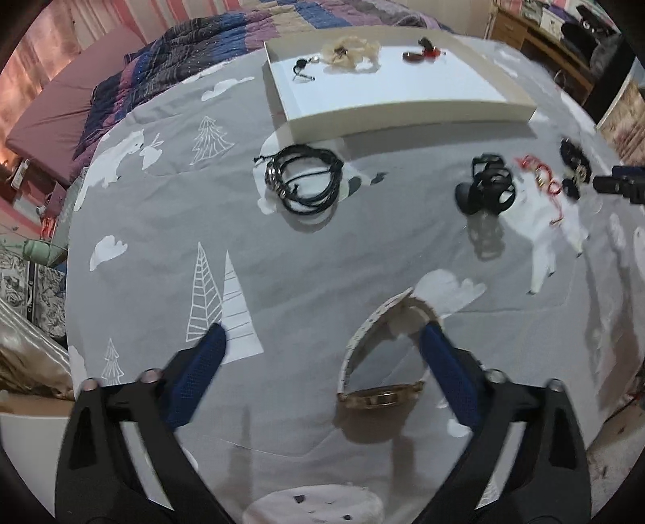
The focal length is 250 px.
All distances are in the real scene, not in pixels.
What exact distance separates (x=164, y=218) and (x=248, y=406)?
7.29 inches

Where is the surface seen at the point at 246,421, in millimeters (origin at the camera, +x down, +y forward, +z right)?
(117, 143, -54)

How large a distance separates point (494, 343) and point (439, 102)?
8.61 inches

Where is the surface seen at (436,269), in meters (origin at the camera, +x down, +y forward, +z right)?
(0.009, 0.169, 0.083)

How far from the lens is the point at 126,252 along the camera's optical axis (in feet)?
0.648

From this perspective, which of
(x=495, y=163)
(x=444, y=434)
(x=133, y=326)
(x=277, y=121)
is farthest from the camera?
(x=277, y=121)

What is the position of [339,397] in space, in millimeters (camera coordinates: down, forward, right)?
(80, 126, 10)

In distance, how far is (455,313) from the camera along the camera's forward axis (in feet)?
0.516

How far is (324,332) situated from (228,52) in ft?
3.979

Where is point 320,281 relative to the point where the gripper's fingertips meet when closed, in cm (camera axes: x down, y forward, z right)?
(-1.7, 4.4, -0.1)

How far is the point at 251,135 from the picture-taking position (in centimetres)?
23.1

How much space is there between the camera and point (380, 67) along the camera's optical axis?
0.860 feet

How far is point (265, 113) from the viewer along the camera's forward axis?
241 mm

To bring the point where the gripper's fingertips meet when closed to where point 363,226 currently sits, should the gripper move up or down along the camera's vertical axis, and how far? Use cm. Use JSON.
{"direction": "up", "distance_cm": 5.8}

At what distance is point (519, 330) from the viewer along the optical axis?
0.478 feet

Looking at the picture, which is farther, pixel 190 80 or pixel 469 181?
pixel 190 80

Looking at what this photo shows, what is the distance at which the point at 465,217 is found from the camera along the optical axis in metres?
0.181

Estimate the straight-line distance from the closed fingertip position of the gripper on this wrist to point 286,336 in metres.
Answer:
0.045

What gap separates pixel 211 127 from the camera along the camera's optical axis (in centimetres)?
24.4

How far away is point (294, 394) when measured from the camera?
149 mm

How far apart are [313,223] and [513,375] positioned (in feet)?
0.663

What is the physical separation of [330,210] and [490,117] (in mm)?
234

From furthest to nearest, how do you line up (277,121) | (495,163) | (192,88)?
(192,88)
(277,121)
(495,163)

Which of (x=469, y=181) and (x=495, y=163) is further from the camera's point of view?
(x=469, y=181)

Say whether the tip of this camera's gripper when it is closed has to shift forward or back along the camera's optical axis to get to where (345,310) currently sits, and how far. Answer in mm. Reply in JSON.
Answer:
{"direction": "forward", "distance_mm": 36}

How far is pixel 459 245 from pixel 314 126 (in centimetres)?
15.7
